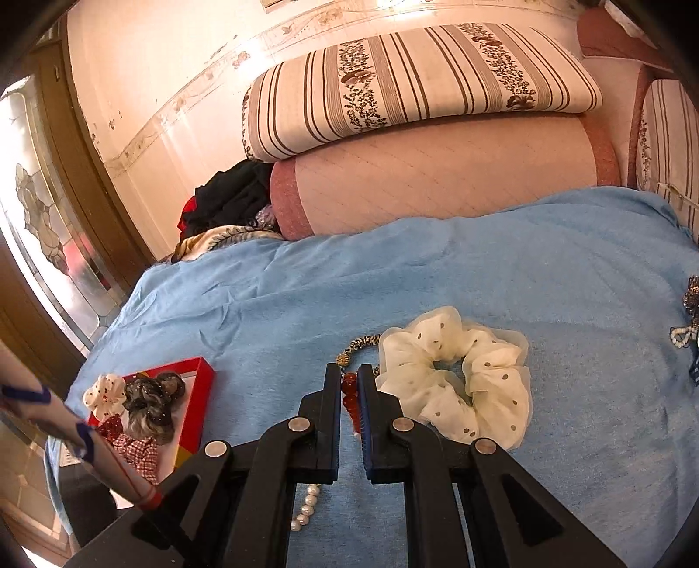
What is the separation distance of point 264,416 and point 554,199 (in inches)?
22.29

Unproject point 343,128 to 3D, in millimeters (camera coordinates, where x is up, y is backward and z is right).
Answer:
(303, -397, -3)

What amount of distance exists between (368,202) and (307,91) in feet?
0.857

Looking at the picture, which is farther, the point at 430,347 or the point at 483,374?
the point at 430,347

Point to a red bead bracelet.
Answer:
(350, 396)

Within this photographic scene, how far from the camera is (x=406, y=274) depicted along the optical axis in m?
0.329

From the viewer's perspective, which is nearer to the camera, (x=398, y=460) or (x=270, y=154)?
(x=398, y=460)

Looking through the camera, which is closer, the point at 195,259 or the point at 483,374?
the point at 483,374

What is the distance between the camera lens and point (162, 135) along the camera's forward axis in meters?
0.717

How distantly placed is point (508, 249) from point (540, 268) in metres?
0.057

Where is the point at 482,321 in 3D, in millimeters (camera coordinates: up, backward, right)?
(-19, -242, 136)

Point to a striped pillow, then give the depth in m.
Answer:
(415,88), 0.326 m

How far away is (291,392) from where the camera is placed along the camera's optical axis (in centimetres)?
25.4

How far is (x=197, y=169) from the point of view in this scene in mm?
812

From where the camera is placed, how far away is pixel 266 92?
0.433m

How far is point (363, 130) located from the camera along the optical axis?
411 millimetres

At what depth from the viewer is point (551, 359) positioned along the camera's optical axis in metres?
0.182

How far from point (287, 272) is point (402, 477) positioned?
402 millimetres

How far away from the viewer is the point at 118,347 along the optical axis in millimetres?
472
